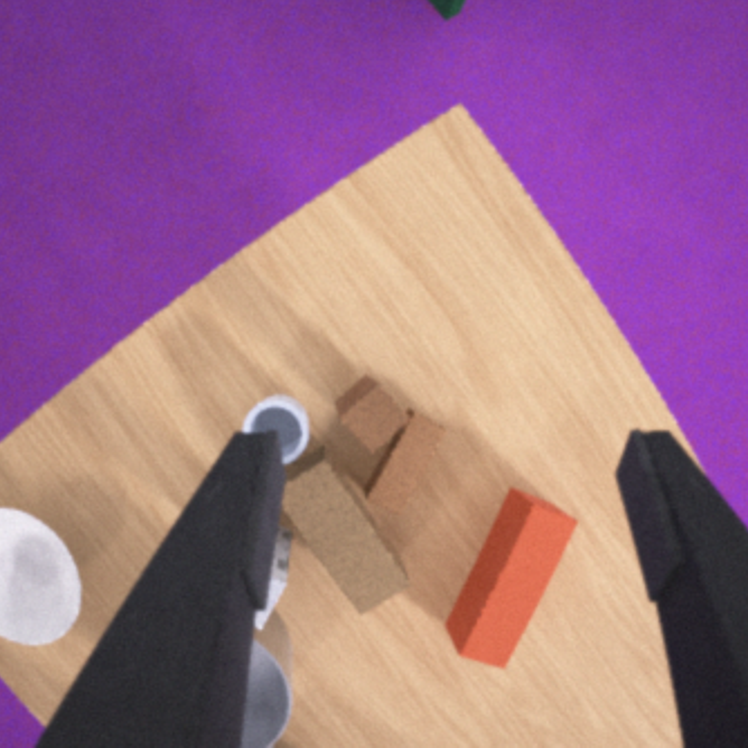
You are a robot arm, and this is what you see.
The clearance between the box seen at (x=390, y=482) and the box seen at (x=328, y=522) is 0.6 centimeters.
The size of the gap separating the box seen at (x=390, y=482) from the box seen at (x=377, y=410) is 1.5 centimeters.
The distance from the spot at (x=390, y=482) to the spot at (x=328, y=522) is 6.5 centimeters.
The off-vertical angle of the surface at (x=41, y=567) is 90 degrees.
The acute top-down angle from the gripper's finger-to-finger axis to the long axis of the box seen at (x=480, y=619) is 66 degrees.
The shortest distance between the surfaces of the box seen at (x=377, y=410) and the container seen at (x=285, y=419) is 2.4 centimeters.
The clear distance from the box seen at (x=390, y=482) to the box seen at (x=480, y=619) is 8.4 centimeters.
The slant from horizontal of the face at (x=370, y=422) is 0 degrees.
